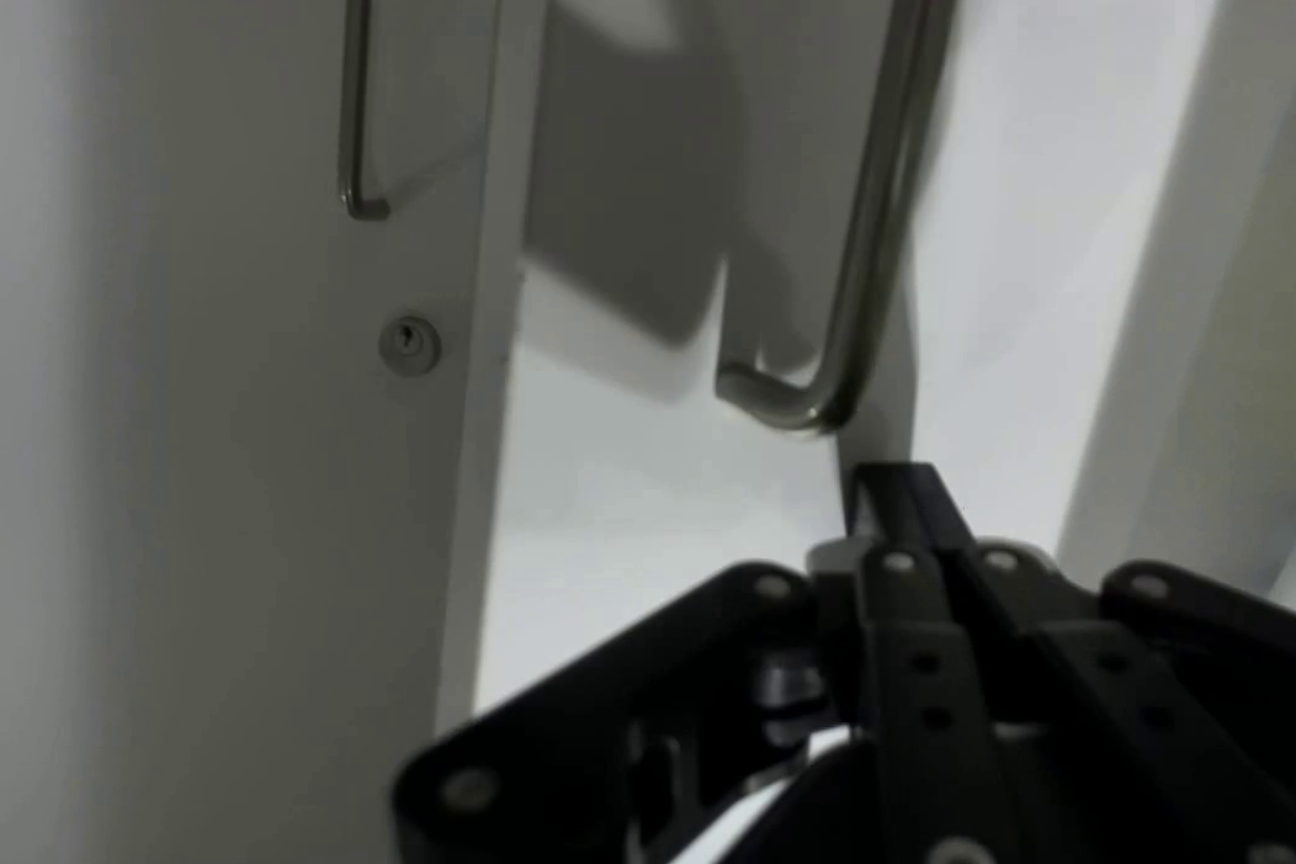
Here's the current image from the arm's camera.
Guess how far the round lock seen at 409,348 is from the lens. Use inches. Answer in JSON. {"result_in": 14.4}
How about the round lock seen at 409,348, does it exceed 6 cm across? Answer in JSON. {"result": false}
